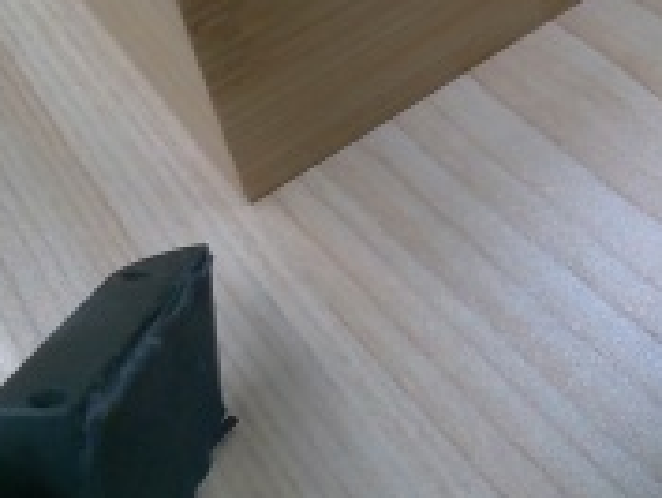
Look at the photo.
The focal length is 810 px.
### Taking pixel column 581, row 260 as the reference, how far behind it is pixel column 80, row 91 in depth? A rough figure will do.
1in

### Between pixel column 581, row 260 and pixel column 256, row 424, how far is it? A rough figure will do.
2in

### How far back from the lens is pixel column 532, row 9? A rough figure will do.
5in

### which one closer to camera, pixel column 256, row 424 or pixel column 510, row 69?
pixel column 256, row 424

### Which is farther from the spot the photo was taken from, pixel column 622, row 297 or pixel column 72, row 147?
pixel column 72, row 147

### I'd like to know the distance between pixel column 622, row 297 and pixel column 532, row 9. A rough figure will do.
2in

